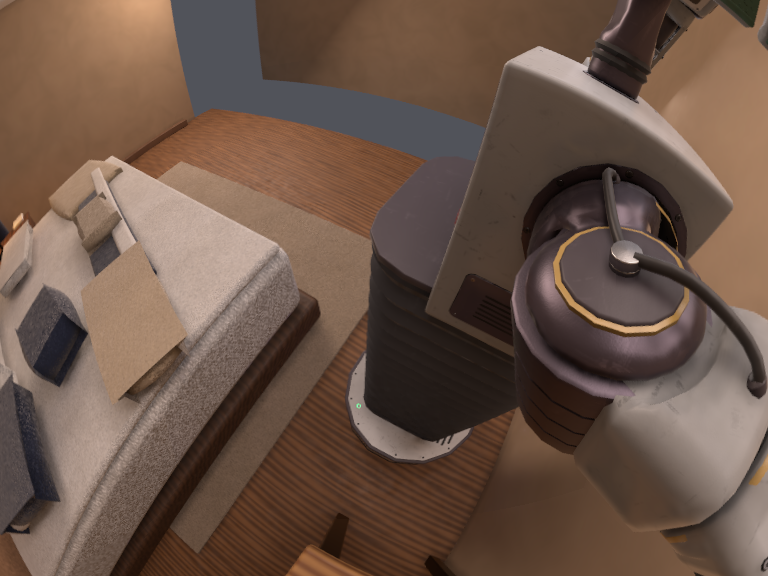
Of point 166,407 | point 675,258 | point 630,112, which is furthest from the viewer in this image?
point 166,407

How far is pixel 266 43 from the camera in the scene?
360.7 centimetres

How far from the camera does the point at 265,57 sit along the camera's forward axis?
12.642 ft

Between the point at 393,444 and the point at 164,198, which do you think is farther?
the point at 164,198

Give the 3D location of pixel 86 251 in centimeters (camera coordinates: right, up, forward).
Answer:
(-157.2, 19.3, 98.7)

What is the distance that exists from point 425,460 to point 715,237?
1.236m

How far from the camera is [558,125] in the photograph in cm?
13.8

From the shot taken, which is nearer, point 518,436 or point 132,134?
point 518,436

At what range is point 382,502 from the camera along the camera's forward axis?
1.116 metres

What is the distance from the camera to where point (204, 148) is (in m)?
2.711

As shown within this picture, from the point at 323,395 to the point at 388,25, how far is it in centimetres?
419.9

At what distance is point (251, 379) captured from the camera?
3.920 feet

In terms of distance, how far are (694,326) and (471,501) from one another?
4.908 feet

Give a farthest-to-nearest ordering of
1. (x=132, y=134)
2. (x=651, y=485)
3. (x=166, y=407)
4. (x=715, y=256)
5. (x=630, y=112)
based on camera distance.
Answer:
(x=132, y=134) > (x=166, y=407) > (x=715, y=256) > (x=630, y=112) > (x=651, y=485)

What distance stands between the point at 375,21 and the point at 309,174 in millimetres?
2606

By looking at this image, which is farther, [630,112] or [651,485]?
[630,112]

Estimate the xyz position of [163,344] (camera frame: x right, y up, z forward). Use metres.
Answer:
(-0.628, -0.161, 0.669)

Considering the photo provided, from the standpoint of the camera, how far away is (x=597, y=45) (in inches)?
6.46

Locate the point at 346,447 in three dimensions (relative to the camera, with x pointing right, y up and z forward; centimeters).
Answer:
(-17.8, -75.8, 125.9)

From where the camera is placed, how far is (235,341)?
1019 mm

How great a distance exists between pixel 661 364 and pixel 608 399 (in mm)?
24

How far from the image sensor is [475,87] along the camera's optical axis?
2984mm

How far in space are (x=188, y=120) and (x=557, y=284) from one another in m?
4.933
